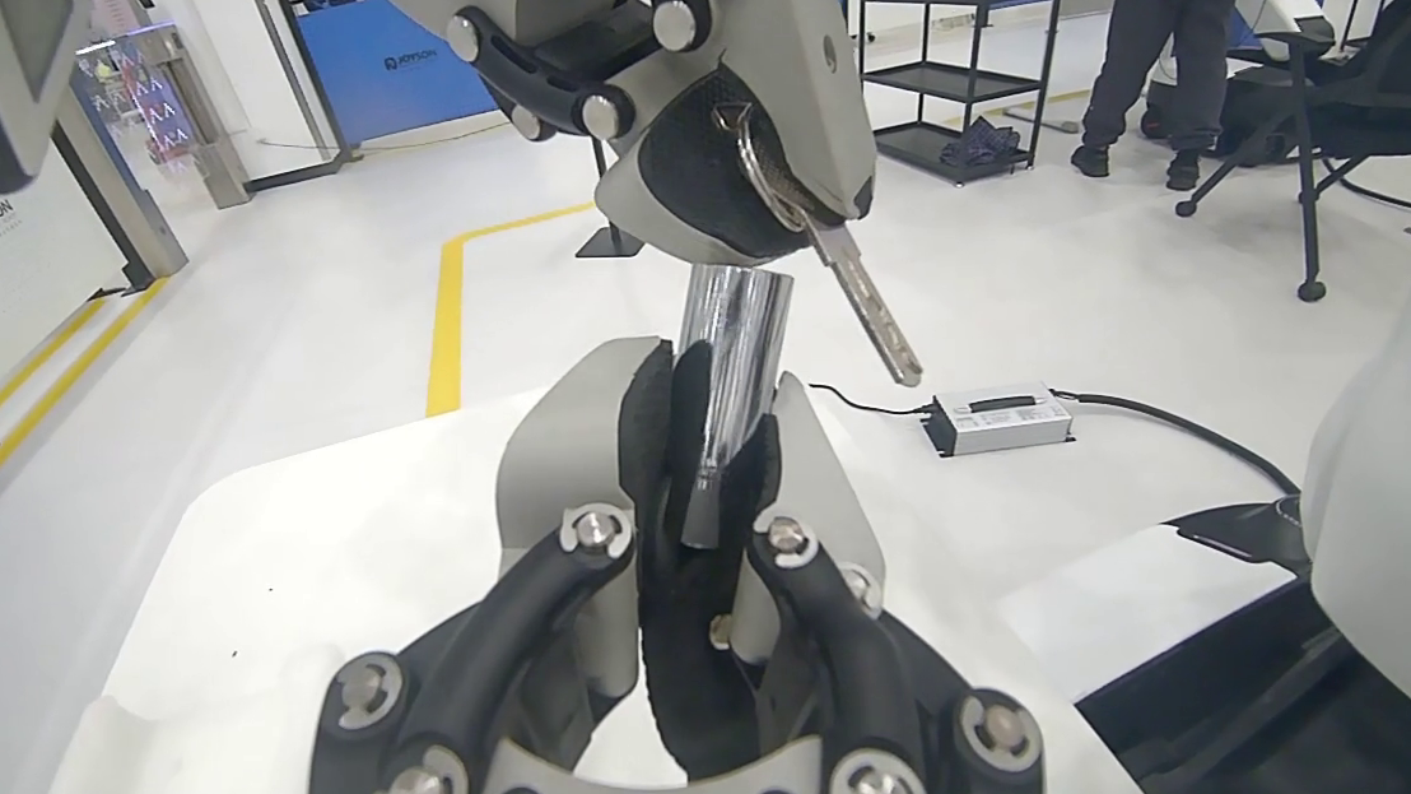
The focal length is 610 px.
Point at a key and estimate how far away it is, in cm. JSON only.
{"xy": [783, 195], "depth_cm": 11.7}
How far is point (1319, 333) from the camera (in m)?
1.433
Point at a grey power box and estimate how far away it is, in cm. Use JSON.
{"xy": [987, 419], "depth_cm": 129.7}
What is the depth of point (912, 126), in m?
3.053
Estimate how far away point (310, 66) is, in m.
4.375
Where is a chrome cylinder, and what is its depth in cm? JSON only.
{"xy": [732, 307], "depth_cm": 10.5}
